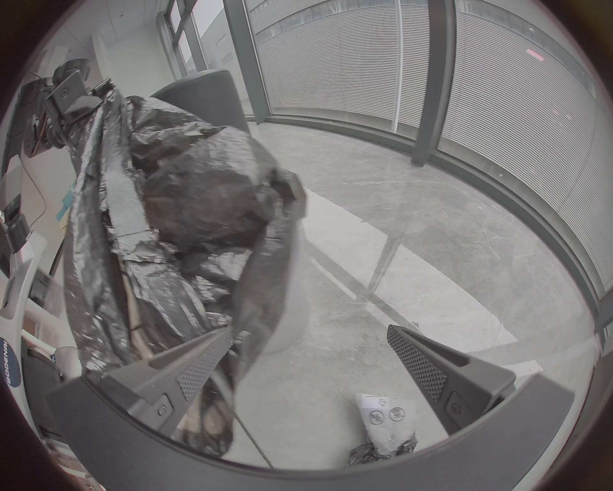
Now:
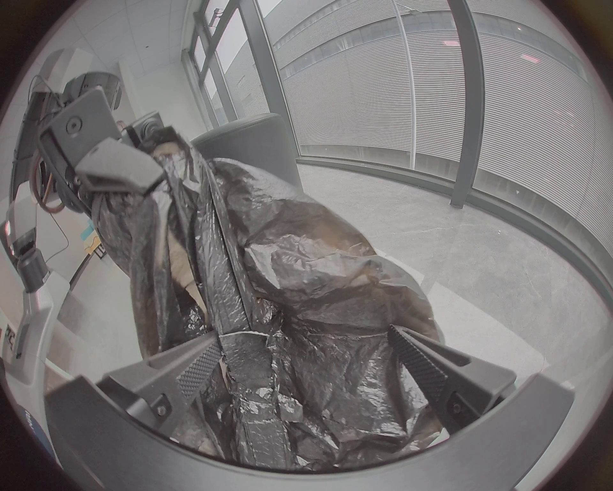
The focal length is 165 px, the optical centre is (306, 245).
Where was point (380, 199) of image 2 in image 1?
[339, 154]
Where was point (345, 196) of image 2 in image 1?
[306, 151]
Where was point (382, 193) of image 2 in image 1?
[343, 148]
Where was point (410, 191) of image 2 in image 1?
[372, 148]
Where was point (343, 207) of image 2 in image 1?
[301, 161]
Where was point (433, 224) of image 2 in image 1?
[386, 177]
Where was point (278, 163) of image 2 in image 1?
[223, 113]
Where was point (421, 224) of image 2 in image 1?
[374, 177]
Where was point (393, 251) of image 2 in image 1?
[339, 198]
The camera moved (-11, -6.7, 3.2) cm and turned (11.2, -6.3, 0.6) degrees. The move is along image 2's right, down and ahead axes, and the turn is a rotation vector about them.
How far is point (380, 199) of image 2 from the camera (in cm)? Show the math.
Match in image 1: (339, 154)
Lens distortion: too large to triangulate
Depth by eye ≈ 69.4 cm
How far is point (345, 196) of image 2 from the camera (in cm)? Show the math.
Match in image 1: (306, 151)
Lens distortion: too large to triangulate
Depth by eye ≈ 78.8 cm
